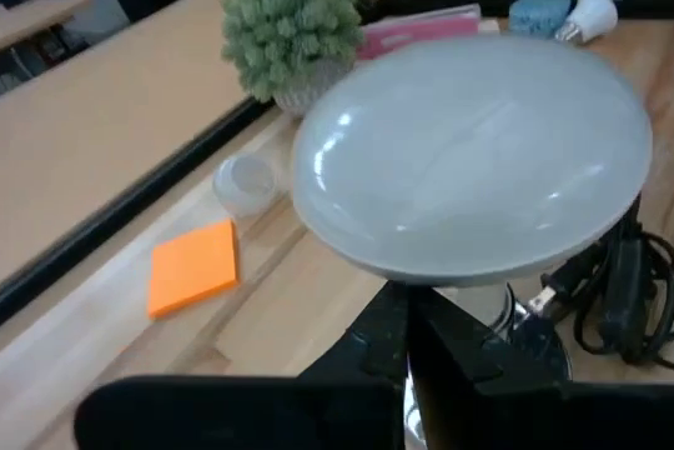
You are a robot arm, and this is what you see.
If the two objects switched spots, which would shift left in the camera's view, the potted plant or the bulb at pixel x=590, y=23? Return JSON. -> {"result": "the bulb"}
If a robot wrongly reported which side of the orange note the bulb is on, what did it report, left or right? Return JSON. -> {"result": "left"}
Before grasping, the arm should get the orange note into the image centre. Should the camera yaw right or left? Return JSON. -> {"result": "left"}
